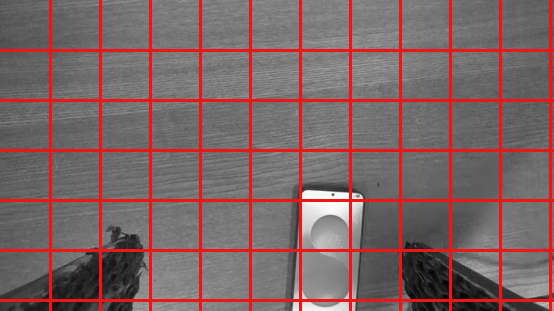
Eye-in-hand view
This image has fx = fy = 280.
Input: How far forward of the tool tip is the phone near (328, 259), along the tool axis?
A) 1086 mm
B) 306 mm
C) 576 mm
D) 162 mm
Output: D) 162 mm
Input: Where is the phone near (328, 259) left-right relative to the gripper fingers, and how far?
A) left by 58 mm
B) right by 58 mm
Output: B) right by 58 mm
